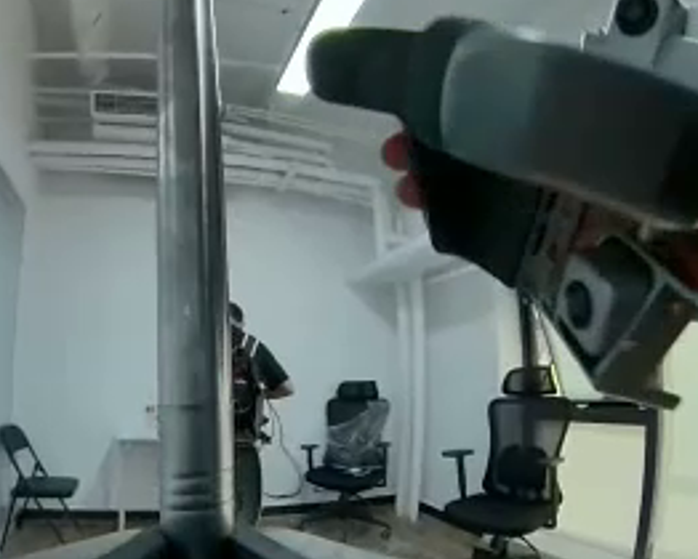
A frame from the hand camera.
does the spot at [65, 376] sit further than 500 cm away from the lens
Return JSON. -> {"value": false}
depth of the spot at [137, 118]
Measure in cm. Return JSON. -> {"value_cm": 233.9}
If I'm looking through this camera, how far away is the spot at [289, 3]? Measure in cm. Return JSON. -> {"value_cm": 233.8}
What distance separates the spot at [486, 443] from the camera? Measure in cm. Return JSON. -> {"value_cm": 279.7}
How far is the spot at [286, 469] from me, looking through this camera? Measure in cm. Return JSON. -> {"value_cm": 293.0}
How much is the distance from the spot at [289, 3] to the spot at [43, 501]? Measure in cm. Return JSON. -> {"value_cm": 379.2}
